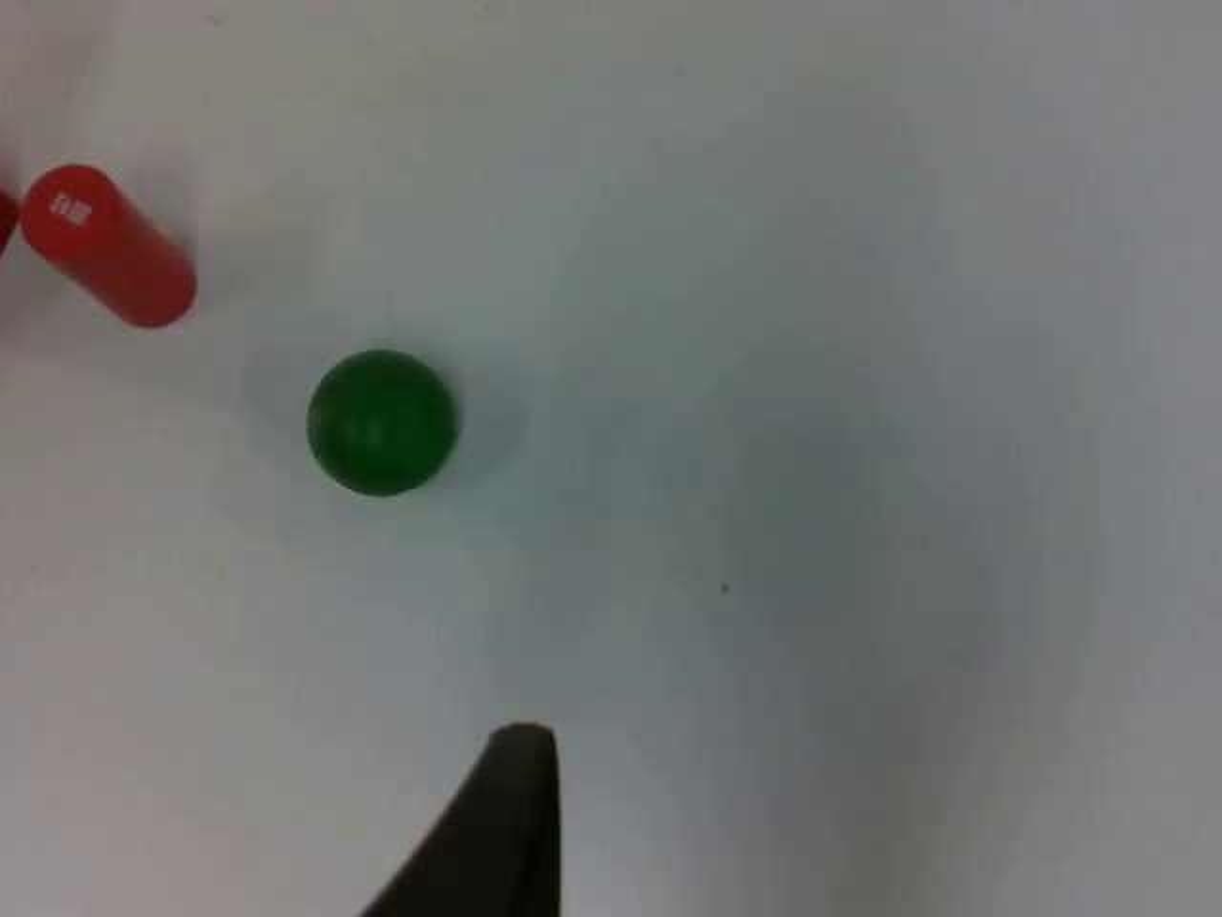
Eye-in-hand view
Q: Would denying that the green ball at (384, 419) is to the left of the cylinder at (83, 224) be a mistake?
A: no
Q: Ranked by vertical place in the image, with rank 1 nearest the top edge, which of the cylinder at (83, 224) or the green ball at (384, 419) has the higher-numbered rank?
A: the green ball
Q: The green ball at (384, 419) would linger in the frame longest under a pan in which direction, left or right?
A: left
Q: After turning the picture upside down, would the green ball at (384, 419) end up nearer the top edge than the cylinder at (83, 224)?
A: yes
